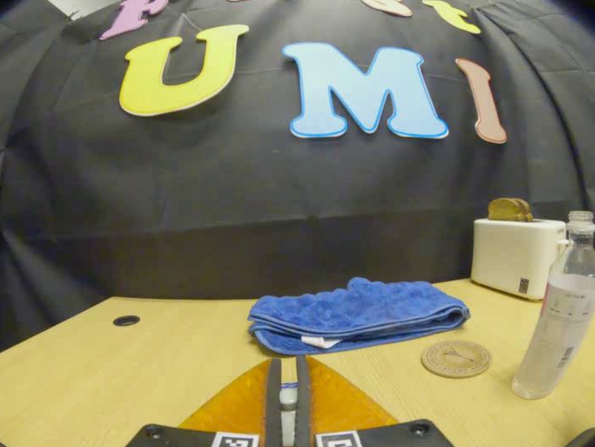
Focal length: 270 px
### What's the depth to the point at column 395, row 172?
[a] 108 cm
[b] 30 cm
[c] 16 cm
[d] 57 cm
[d] 57 cm

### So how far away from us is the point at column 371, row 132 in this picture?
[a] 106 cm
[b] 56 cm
[b] 56 cm

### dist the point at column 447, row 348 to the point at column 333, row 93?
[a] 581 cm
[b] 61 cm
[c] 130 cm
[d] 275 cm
[b] 61 cm

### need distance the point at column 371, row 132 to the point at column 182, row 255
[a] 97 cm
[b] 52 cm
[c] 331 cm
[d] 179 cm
[b] 52 cm

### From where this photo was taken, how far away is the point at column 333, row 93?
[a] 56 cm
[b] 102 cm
[a] 56 cm

